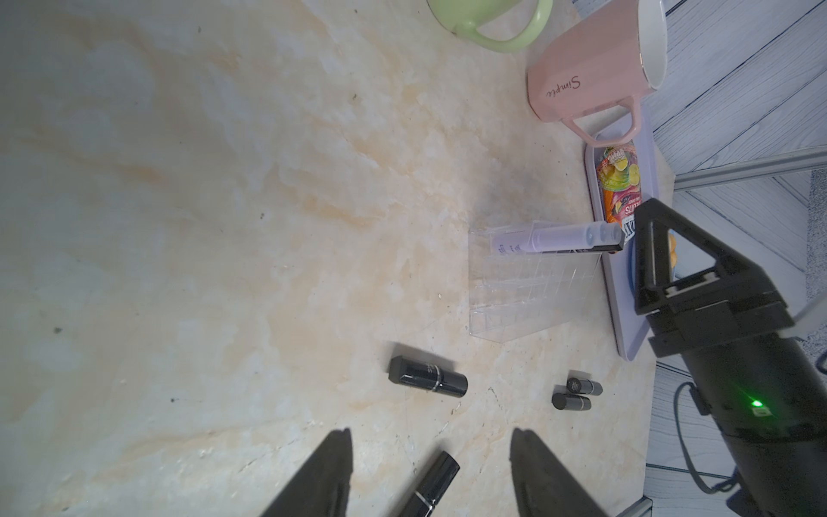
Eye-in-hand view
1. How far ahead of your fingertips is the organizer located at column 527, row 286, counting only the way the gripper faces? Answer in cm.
22.9 centimeters
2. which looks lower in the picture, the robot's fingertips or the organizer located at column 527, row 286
the robot's fingertips
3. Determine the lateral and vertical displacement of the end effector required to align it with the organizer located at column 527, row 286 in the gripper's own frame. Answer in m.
right by 0.121 meters / down by 0.075 meters
